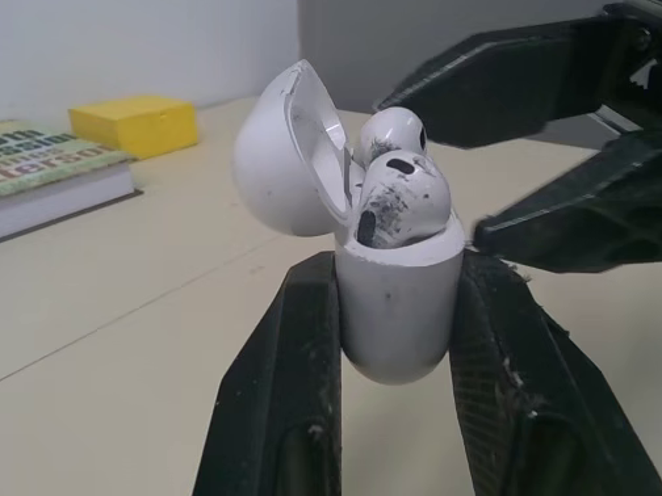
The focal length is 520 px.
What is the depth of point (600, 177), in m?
0.089
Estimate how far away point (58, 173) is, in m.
0.413
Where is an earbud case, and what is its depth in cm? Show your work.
Location: (298, 177)
Edge pixels: (268, 88), (446, 352)
Size in pixels = sqrt((446 - 268)^2 + (352 - 88)^2) = 318 px
Actual size: about 5.1 cm
Depth = focal length * actual size / size in pixels = 520 * 5.1 / 318 = 8.3 cm
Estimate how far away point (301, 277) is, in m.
0.077
